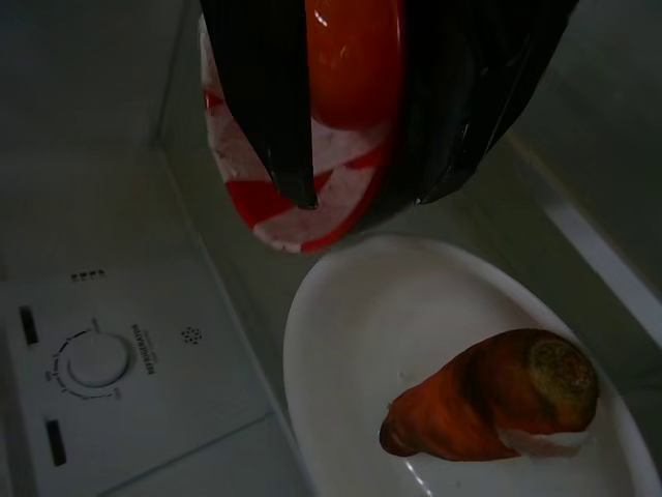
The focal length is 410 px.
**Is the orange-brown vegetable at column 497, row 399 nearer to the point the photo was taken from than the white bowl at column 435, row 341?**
yep

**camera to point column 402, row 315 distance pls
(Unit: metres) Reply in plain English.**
Point column 402, row 315 sits 0.183 m from the camera.

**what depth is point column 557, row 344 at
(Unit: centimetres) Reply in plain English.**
Measured from the camera, point column 557, row 344 is 10.1 cm away.

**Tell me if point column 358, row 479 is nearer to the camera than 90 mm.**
nope

